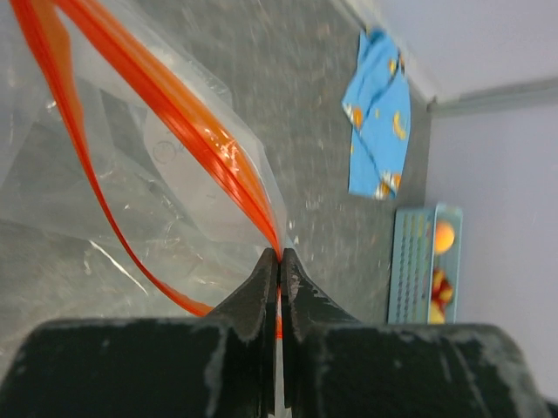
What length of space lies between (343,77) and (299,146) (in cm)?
16.2

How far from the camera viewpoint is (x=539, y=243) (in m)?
0.722

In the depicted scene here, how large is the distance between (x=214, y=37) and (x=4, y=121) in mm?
198

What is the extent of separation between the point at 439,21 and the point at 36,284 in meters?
0.675

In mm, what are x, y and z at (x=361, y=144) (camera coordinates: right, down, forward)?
(129, -106, 570)

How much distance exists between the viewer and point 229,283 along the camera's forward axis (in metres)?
0.365

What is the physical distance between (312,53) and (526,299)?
0.683m

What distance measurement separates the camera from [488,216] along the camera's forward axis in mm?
787

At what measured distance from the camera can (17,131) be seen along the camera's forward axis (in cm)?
21.9

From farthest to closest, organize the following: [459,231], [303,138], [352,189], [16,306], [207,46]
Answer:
[459,231]
[352,189]
[303,138]
[207,46]
[16,306]

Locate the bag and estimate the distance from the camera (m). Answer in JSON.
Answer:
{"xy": [131, 183], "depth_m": 0.279}

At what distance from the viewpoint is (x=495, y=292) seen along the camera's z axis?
2.495 ft

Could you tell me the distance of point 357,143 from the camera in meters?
0.560

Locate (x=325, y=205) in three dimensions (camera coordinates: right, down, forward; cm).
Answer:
(6.1, -0.4, 50.2)

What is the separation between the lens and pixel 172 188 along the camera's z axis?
299 mm

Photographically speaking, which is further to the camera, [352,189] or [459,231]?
[459,231]

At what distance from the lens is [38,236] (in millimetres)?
231

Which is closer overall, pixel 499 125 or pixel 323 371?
pixel 323 371
